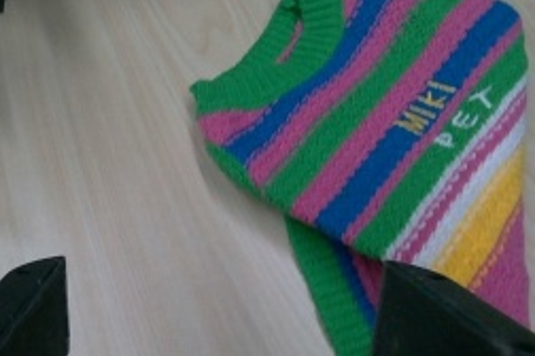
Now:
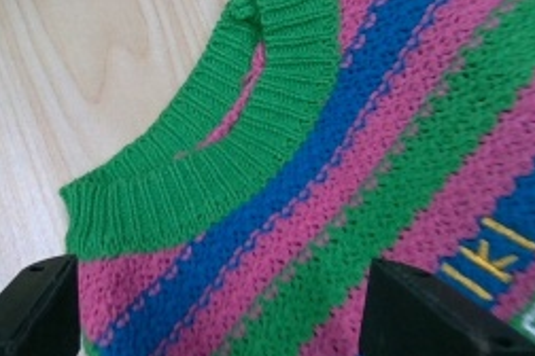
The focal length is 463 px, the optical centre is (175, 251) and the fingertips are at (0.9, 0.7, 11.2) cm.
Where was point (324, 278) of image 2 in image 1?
[346, 116]
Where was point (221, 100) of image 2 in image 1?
[279, 47]
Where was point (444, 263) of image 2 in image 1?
[410, 105]
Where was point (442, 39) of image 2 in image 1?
[397, 7]
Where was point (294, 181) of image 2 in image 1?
[324, 75]
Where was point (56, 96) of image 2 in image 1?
[178, 51]
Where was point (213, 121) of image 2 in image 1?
[275, 56]
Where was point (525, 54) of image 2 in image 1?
[439, 9]
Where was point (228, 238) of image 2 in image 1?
[291, 101]
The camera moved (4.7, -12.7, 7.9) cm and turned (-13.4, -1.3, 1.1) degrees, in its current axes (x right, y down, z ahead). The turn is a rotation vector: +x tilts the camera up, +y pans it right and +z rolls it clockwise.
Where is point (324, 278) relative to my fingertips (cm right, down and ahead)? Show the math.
Match in image 1: (346, 116)
Lens distortion: small
Corrected for the turn = (346, 116) rotated by (13.4, 1.3, -1.1) degrees = (373, -19)
Disparity in y = -19 - 278 = -297 px
Pixels from centre = -19 - 251 = -270 px
Depth = (focal length × move down - pixels from centre × move ahead) / disparity = (463 × (-12.7) - (-270) × 7.9) / (-297) = (-5880.1 - (-2133)) / (-297) = -3747.1 / (-297) = 12.6 cm
Right of the camera = (x - centre x) × depth / focal length = (324 - 175) × 12.6 / 463 = 4.1 cm
Down from the camera = (y - centre y) × depth / focal length = (278 - 251) × 12.6 / 463 = 0.7 cm
From the fingertips = (right, down, depth) - fingertips = (4.1, 0.7, 12.6) - (0.9, 0.7, 11.2) = (3.2, 0.0, 1.4) cm
If I closed now, would that point be between the fingertips? maybe
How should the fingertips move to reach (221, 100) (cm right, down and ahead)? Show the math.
Match in image 1: (279, 47)
Lens distortion: small
Corrected for the turn = (279, 47) rotated by (13.4, 1.3, -1.1) degrees = (301, -104)
Disparity in y = -104 - 100 = -204 px
Pixels from centre = -104 - 251 = -355 px
Depth = (focal length × move down - pixels from centre × move ahead) / disparity = (463 × (-12.7) - (-355) × 7.9) / (-204) = (-5880.1 - (-2804.5)) / (-204) = -3075.6 / (-204) = 15.1 cm
Right of the camera = (x - centre x) × depth / focal length = (221 - 175) × 15.1 / 463 = 1.5 cm
Down from the camera = (y - centre y) × depth / focal length = (100 - 251) × 15.1 / 463 = -4.9 cm
From the fingertips = (right, down, depth) - fingertips = (1.5, -4.9, 15.1) - (0.9, 0.7, 11.2) = (0.6, -5.6, 3.9) cm
If I closed now, would that point be between the fingertips? no
